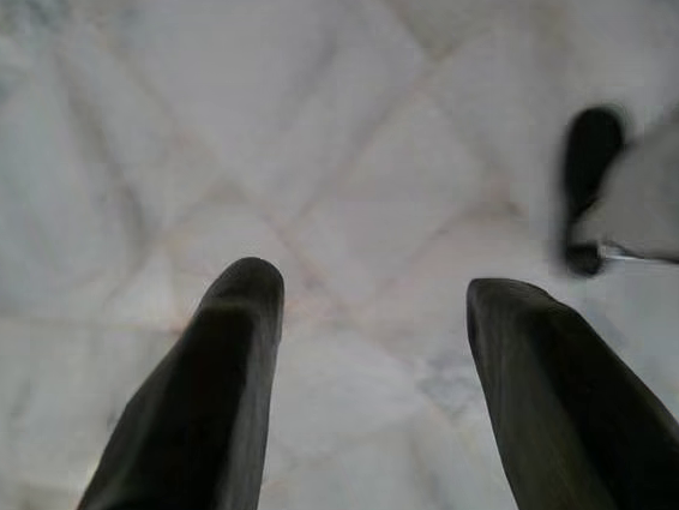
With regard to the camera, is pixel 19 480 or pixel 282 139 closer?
pixel 282 139

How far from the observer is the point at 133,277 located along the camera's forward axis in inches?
29.24

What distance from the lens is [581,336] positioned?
6.8 centimetres

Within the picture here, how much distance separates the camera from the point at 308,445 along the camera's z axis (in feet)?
2.371

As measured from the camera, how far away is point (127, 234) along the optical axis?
0.727 metres

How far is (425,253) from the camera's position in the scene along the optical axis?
2.045 feet

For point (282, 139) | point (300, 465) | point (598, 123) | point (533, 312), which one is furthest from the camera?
point (300, 465)

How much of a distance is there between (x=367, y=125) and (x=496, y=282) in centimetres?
53.6

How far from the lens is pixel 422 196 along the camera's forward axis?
609 millimetres

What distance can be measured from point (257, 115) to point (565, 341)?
0.608m

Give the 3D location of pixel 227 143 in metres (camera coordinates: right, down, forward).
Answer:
(-0.148, -0.148, 0.644)

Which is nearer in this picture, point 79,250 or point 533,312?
point 533,312

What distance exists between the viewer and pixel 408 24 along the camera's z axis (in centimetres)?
57.1

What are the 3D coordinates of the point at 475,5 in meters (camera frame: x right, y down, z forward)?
(0.155, -0.285, 0.553)

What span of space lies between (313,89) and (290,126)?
2.13 inches

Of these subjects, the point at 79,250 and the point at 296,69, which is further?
the point at 79,250

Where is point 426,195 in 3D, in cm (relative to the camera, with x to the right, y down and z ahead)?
(10.8, -7.5, 60.8)

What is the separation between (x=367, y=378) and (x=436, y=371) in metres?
0.095

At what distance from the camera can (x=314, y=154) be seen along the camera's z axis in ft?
2.053

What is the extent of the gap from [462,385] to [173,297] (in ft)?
1.422

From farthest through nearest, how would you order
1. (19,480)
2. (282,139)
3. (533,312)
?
(19,480) → (282,139) → (533,312)

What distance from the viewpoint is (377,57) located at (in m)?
0.586

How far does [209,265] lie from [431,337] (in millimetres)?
324
